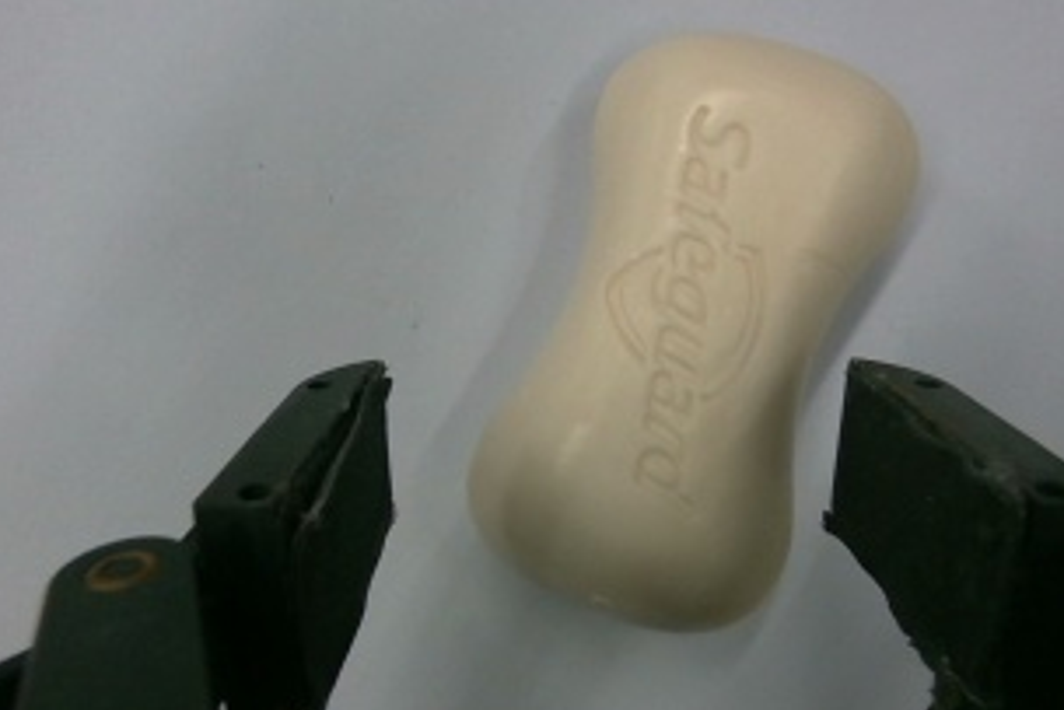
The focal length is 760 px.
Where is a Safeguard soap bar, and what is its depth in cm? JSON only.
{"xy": [694, 327], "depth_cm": 11.9}
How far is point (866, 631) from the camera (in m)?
0.145
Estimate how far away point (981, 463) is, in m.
0.073
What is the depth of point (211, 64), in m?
0.175
